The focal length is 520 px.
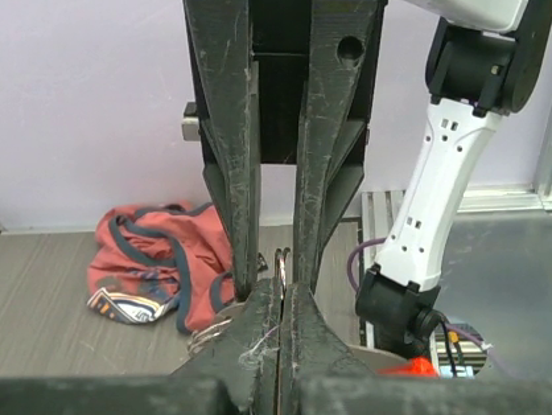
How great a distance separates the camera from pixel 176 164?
34.54 inches

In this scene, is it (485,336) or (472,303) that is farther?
(472,303)

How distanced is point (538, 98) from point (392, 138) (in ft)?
0.699

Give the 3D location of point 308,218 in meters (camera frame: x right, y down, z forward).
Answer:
(0.010, 0.004, 0.159)

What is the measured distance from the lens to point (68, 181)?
0.932 meters

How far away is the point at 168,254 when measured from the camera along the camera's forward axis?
0.783 meters

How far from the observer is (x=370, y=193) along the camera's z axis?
88.6cm

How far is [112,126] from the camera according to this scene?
0.844 metres

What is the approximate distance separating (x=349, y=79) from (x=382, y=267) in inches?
16.61

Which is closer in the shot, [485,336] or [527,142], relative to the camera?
[485,336]

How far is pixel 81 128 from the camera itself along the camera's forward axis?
854 millimetres

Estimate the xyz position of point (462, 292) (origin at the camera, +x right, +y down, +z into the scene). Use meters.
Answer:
(0.260, 0.119, 0.710)

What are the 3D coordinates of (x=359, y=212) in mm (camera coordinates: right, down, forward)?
(142, 8, 875)

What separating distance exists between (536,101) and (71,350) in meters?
0.755

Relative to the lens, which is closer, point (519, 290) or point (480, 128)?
point (480, 128)

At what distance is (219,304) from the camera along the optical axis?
721 millimetres

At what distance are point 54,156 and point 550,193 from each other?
2.709 ft

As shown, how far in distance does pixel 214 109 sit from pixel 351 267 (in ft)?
2.094

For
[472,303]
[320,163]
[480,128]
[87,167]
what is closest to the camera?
[320,163]

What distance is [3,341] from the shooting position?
2.499 ft

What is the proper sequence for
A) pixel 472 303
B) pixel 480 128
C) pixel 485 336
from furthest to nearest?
pixel 472 303 > pixel 485 336 > pixel 480 128

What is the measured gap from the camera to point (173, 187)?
0.917m

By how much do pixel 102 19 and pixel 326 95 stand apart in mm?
659
